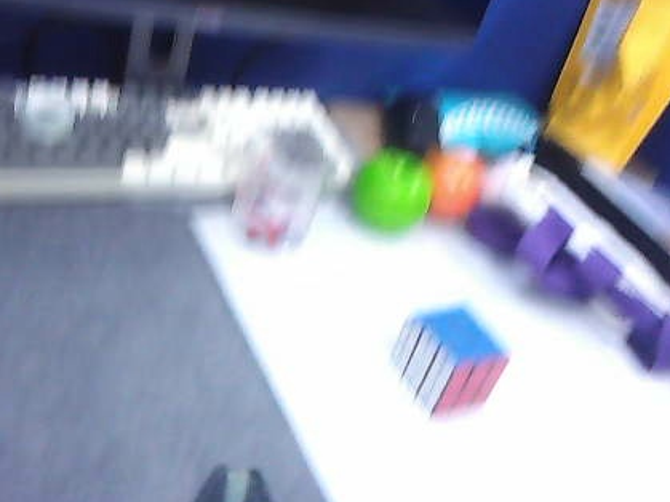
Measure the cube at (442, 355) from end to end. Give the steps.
True size ≈ 8.2 cm
Edges: (410, 320), (483, 400)
Size in pixels = √((483 − 410)² + (400 − 320)²) = 108 px
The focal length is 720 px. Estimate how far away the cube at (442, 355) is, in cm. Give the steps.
Distance = focal length × true size / size in pixels = 720 × 8.2 / 108 = 54.7 cm
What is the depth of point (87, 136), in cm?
65.8
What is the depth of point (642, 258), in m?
0.715
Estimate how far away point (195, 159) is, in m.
0.685
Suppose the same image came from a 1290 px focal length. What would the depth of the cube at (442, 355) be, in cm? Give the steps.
Distance = focal length × true size / size in pixels = 1290 × 8.2 / 108 = 97.9 cm
